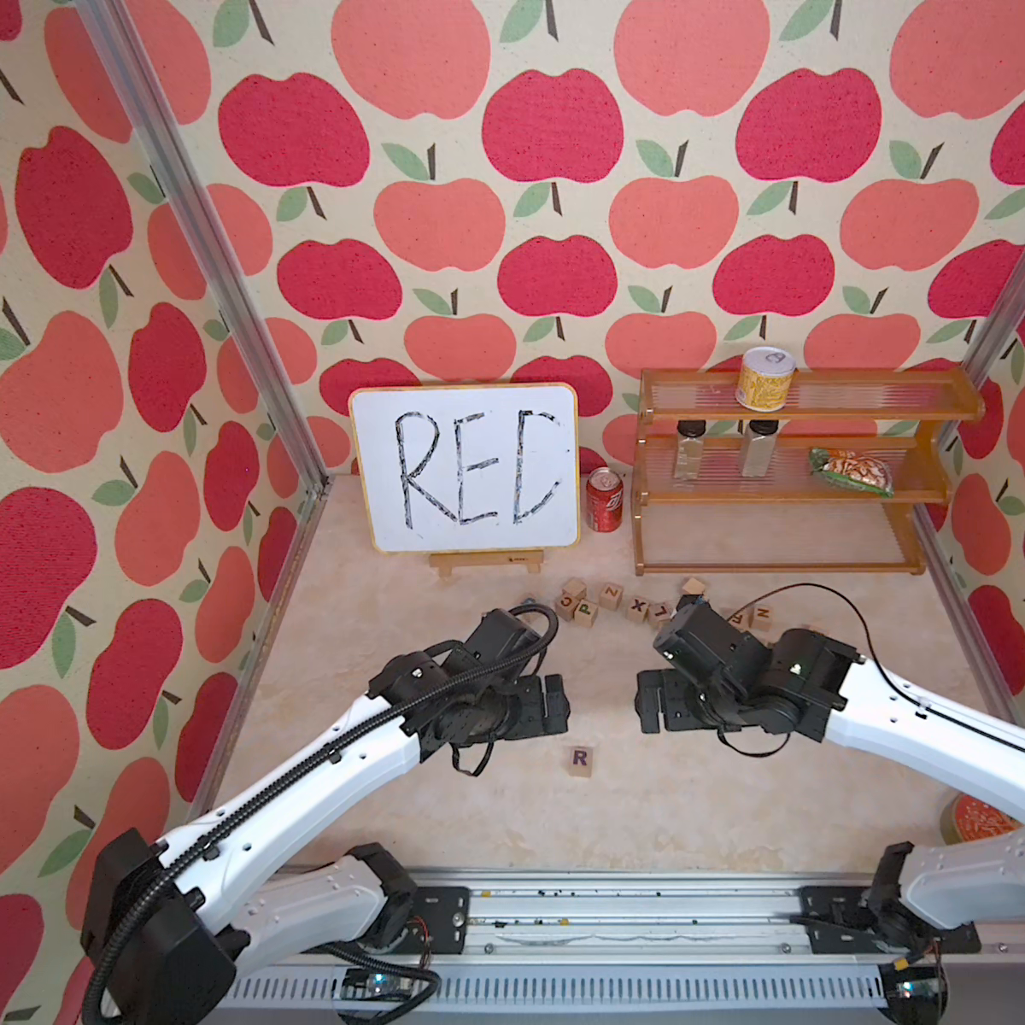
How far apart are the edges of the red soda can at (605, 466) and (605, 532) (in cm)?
12.2
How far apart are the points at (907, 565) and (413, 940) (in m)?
0.937
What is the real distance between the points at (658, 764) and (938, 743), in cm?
47.8
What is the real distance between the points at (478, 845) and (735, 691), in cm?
44.8
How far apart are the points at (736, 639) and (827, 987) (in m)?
0.468
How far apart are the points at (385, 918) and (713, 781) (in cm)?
44.4
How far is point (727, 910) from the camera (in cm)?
77.5
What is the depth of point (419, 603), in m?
1.046
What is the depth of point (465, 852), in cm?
81.0
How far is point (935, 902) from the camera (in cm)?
60.5
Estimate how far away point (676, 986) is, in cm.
71.6
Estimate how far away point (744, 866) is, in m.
0.795
